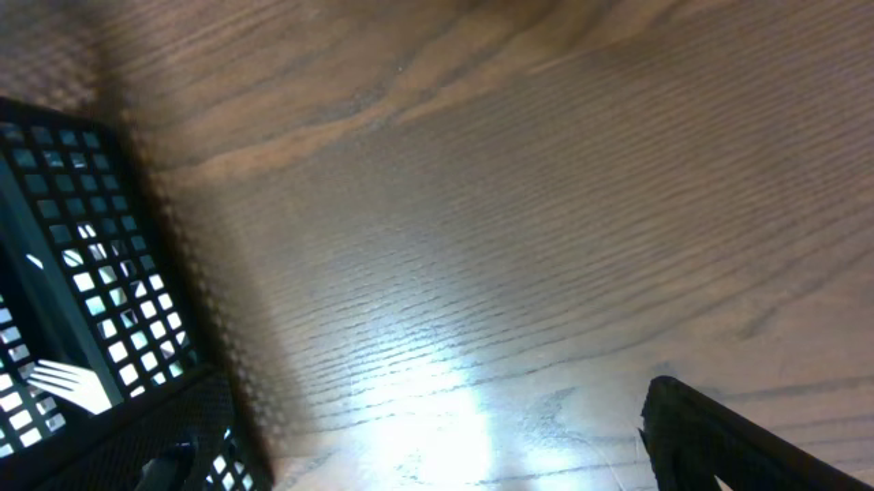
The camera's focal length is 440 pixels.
Lateral offset, tool tip to the black basket at (96, 306)?
left 0.159 metres
How far ahead along the tool axis is the black basket at (96, 306) from the TCP?
around 0.102 metres
How long is a straight line from the fingertips to the fork?
around 0.294 metres
